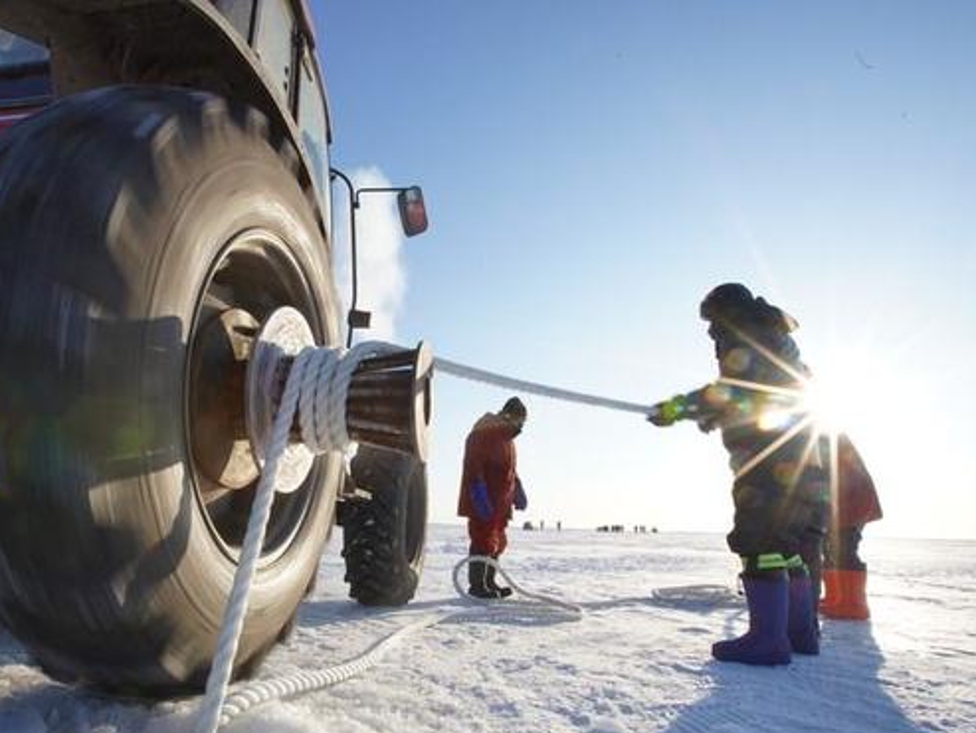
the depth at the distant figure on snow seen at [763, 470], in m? approximately 4.083 m
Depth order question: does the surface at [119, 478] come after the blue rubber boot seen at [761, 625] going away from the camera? no
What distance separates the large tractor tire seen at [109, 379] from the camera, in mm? approximately 1961 mm
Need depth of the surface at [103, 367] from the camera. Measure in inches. approximately 76.8 in
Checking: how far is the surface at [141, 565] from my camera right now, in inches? approximately 78.6 in
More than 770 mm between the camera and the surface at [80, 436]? yes
